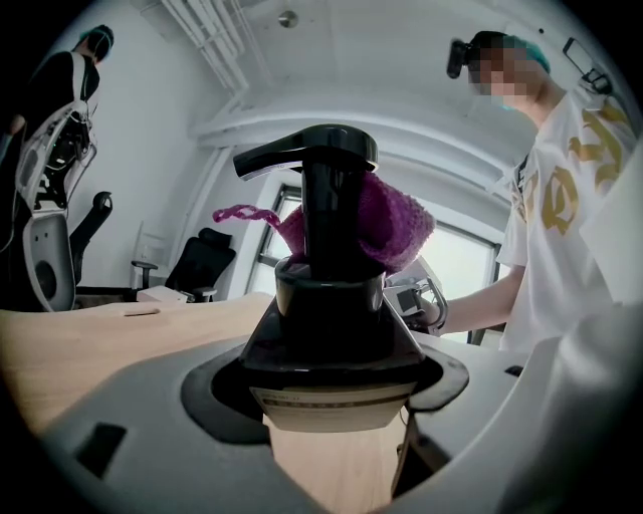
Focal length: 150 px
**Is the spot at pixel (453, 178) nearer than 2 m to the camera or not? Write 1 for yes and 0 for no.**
1

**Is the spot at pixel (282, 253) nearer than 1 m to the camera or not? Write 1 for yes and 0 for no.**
0

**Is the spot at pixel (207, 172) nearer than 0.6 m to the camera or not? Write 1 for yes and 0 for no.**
0

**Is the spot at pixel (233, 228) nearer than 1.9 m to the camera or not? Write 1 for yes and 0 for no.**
1

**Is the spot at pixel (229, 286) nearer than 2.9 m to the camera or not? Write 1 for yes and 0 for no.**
1

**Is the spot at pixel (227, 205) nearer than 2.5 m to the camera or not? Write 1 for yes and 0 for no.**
1

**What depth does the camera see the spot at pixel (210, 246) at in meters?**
It's about 1.22 m away.

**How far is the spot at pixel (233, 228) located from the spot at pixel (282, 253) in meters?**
Around 0.58 m.

